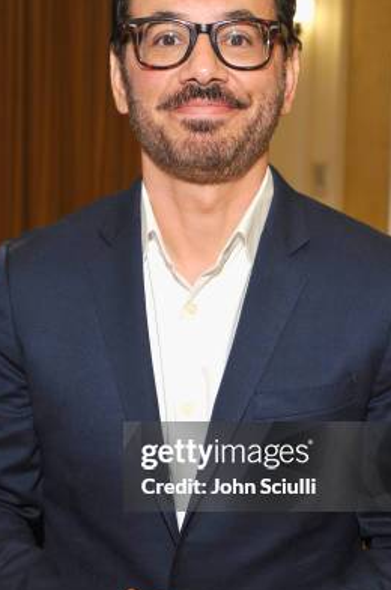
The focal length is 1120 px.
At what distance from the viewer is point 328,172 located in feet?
22.8

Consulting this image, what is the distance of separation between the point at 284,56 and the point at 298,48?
0.19 ft

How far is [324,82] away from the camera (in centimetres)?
694

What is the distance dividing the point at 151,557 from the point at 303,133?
19.5 feet

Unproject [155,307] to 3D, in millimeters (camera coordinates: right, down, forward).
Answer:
(-45, 15, 1275)

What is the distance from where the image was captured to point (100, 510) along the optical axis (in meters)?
1.18

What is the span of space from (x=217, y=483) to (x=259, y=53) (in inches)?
18.1

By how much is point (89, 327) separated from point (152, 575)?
276 mm

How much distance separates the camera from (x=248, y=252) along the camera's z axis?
1.28m

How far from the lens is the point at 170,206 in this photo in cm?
127

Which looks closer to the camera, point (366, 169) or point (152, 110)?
point (152, 110)

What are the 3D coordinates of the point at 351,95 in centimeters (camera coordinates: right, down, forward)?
(101, -129, 728)

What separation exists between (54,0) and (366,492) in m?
6.60

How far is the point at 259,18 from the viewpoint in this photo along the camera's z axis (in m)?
1.21

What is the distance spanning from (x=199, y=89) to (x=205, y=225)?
0.52ft

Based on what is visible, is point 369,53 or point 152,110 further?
point 369,53

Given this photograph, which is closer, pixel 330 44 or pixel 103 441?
pixel 103 441

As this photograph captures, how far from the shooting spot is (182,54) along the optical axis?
1.19m

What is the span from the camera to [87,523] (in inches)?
47.2

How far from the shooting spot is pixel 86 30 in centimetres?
730

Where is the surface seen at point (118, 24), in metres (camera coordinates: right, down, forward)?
(-0.09, -0.30, 1.27)
